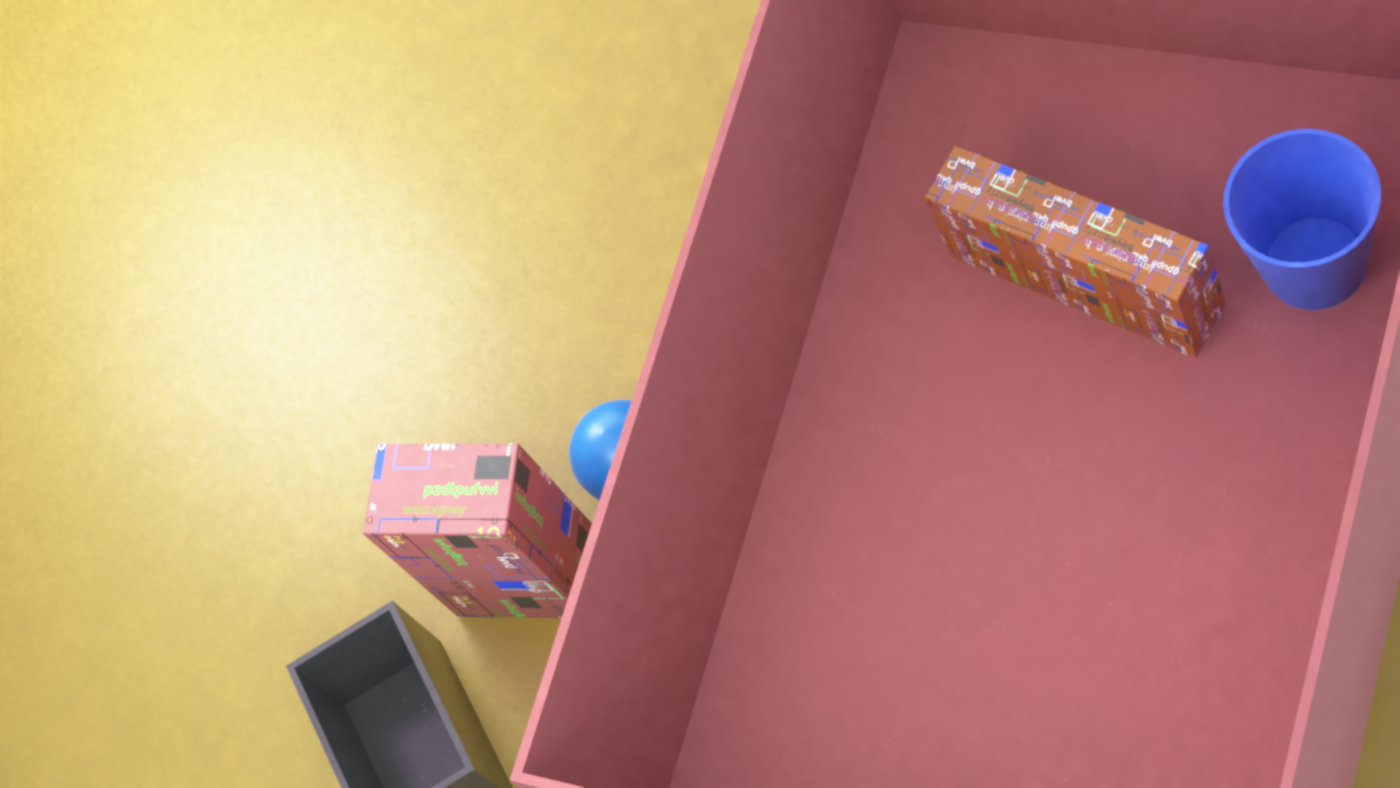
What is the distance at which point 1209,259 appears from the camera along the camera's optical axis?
163.6 cm

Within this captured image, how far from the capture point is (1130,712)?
5.301ft

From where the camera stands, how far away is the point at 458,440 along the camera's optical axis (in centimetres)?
182.1

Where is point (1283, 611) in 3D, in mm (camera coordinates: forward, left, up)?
(1613, -340, -127)

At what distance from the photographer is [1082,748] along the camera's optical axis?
161.6 centimetres

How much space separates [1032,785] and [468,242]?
550 millimetres

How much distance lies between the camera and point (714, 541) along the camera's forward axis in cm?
168.2

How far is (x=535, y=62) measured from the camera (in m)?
1.921

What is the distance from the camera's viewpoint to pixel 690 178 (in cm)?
184.8

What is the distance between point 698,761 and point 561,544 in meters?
0.156

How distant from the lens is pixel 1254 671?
160.4cm

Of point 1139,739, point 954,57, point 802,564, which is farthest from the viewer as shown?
point 954,57

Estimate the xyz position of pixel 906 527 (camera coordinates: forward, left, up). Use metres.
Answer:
(1.702, -0.127, -0.082)

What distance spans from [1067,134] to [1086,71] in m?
0.047

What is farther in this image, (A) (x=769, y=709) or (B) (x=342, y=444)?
(B) (x=342, y=444)

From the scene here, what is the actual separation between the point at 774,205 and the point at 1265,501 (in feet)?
1.126

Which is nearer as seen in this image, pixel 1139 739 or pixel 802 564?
pixel 1139 739
